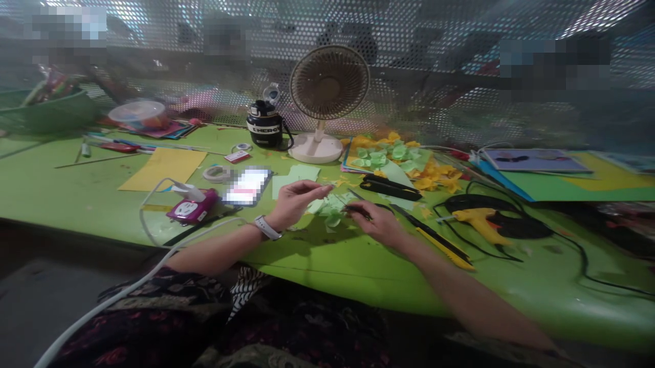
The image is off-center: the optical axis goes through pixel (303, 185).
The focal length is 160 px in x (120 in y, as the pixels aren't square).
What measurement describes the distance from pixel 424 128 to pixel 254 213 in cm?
81.5

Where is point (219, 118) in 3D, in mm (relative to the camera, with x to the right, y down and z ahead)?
(-368, -391, 701)

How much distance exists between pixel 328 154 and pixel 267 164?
19.9 cm

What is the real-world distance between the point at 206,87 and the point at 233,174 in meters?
0.832

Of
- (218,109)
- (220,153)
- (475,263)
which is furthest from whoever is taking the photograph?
(218,109)

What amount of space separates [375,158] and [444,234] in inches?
12.23

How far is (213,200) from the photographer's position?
374mm

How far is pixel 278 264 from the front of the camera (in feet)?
0.945

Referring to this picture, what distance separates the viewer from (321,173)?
19.09 inches

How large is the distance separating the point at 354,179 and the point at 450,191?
27.8 centimetres

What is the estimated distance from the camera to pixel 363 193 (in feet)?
1.426

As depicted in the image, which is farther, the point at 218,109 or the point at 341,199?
the point at 218,109

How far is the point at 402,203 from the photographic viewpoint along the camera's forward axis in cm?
41.3

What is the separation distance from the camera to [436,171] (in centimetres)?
49.3

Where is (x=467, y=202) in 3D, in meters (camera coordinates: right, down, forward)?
(0.447, 0.060, 0.430)

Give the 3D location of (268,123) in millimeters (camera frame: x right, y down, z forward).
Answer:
(-108, -261, 500)

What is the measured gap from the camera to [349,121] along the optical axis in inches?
25.66

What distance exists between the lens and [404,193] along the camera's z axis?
1.378 ft

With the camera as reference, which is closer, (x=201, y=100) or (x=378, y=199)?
(x=378, y=199)

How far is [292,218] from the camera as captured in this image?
0.889 ft

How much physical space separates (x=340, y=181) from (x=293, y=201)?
23.4 centimetres

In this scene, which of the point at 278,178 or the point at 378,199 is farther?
the point at 278,178

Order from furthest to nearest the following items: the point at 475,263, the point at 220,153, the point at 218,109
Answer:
the point at 218,109, the point at 220,153, the point at 475,263
